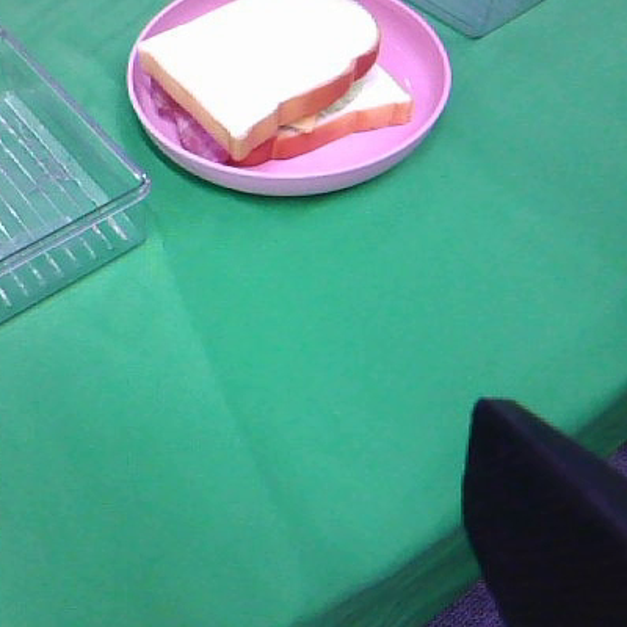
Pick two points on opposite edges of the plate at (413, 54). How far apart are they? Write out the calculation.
Real size ~ 20.9 cm
Edges: (127, 83), (450, 83)
Apparent size = 450 - 127 = 323 px
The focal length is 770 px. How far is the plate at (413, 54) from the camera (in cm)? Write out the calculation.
Depth = focal length * real size / apparent size = 770 * 20.9 / 323 = 49.8 cm
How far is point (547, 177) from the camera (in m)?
0.48
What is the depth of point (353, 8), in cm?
52.1
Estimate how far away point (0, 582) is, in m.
0.34
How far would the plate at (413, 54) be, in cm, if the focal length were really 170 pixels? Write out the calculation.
Depth = focal length * real size / apparent size = 170 * 20.9 / 323 = 11.0 cm
